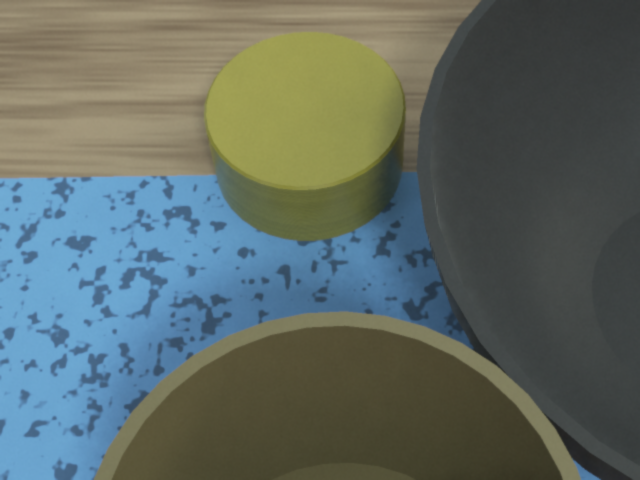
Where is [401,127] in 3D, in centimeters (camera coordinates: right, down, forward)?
(2.3, -3.2, 27.6)

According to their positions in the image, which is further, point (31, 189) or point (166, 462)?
point (31, 189)

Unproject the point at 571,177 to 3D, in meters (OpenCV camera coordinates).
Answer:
(0.073, -0.018, 0.284)

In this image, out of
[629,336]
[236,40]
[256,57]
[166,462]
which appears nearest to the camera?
[166,462]

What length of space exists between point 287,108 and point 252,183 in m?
0.026

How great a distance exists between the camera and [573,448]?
19.2 centimetres

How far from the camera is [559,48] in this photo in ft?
0.896

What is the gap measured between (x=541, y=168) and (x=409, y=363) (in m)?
0.108

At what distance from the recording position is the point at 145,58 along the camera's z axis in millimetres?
332

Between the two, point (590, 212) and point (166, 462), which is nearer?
point (166, 462)

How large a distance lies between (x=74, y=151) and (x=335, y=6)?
0.337 ft

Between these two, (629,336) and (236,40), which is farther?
(236,40)

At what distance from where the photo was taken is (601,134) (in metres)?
0.287

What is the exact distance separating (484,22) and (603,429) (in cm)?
10.5

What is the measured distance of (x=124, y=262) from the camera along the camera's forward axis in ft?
0.948

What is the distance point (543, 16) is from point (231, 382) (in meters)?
0.137

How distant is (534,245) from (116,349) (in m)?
0.120

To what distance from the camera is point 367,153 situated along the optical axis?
10.68 inches

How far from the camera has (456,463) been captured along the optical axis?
22.1 cm

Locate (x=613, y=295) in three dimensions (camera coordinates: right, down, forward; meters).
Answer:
(0.081, 0.015, 0.272)

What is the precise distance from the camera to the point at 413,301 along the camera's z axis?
0.278m

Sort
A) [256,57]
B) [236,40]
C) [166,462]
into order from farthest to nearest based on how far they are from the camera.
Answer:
[236,40]
[256,57]
[166,462]

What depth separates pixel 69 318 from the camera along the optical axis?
0.280 metres
